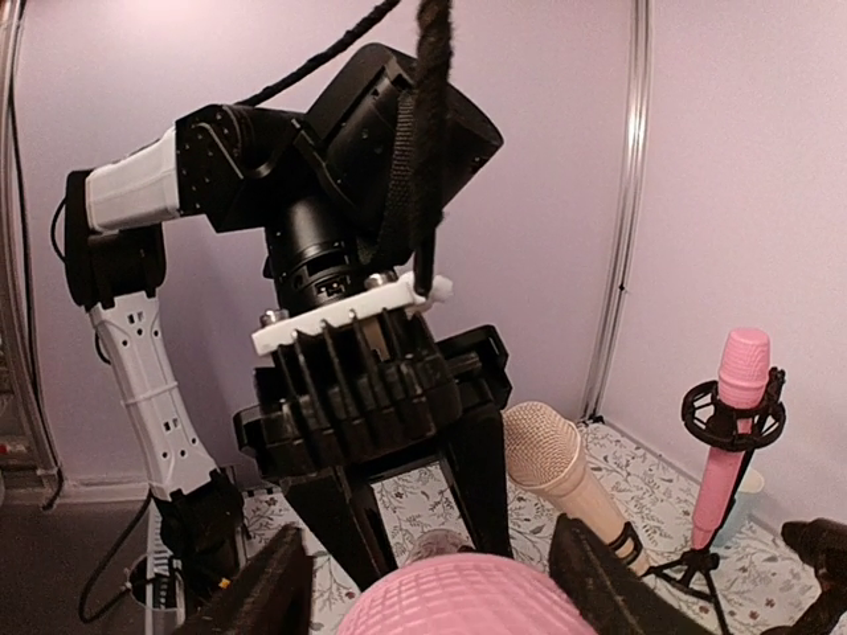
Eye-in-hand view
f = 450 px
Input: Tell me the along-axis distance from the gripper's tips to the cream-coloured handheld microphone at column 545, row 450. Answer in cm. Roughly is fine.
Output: 12 cm.
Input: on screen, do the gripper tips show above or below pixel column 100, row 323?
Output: Below.
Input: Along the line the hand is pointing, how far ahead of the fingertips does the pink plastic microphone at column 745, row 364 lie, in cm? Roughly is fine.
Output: 18 cm.
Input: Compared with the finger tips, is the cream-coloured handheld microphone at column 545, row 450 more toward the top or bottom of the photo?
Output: Top.
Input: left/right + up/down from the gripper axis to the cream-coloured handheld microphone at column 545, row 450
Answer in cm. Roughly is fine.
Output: 7 cm right / 9 cm down.
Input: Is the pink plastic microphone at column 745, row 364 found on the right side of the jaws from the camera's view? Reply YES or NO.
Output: YES.
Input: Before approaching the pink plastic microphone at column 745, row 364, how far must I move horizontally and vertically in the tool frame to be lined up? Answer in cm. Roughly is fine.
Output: 25 cm right / 7 cm down.
